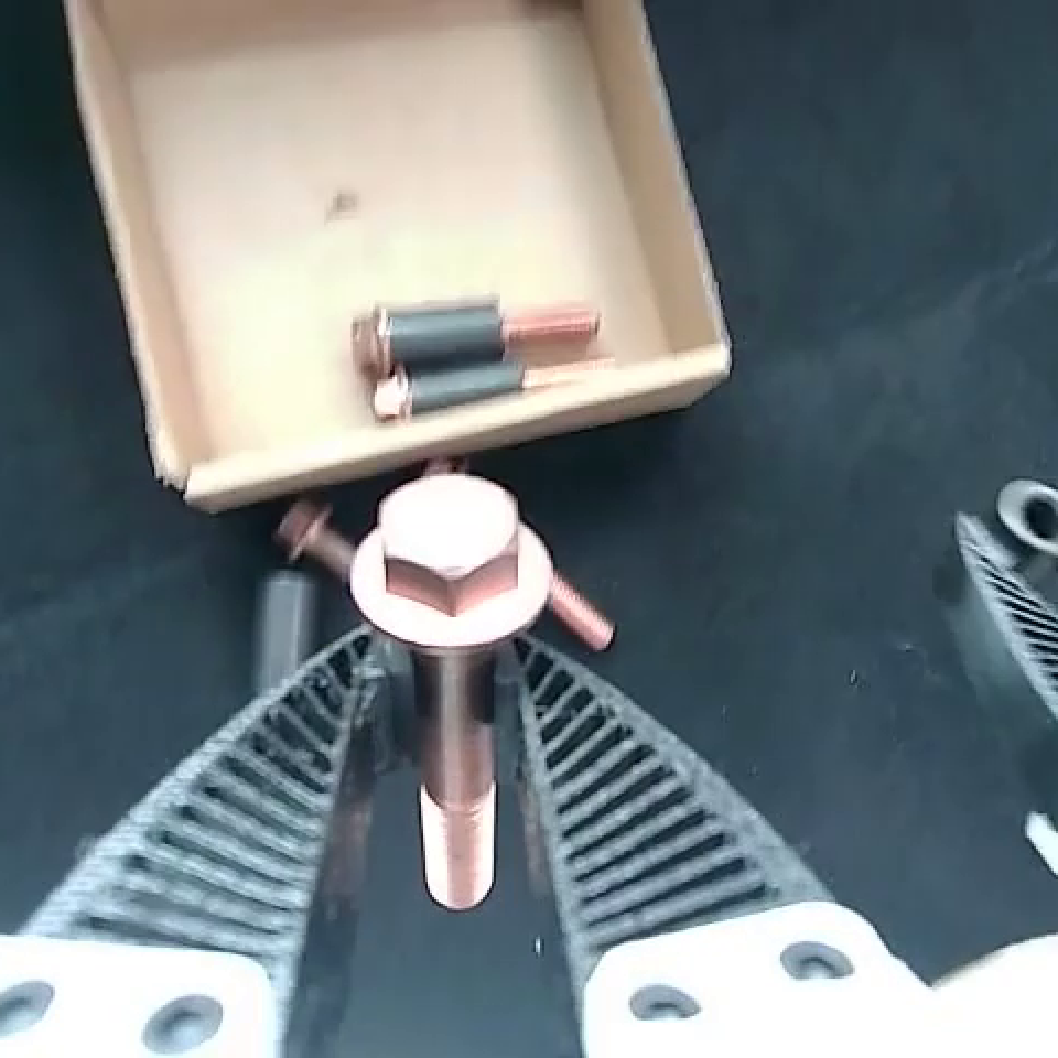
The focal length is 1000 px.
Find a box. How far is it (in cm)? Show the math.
Position in the image: (311, 164)
Edges: (116, 260), (674, 143)
Apparent span = sqrt((674 - 116)^2 + (260 - 143)^2) = 570 px
Physical span: about 15.9 cm
Distance from the camera = focal length * physical span / apparent span = 1000 * 15.9 / 570 = 27.9 cm
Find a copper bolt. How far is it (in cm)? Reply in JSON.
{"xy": [305, 530], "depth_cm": 28.3}
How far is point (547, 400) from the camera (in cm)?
27.9
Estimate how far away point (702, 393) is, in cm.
30.1
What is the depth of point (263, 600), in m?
0.28
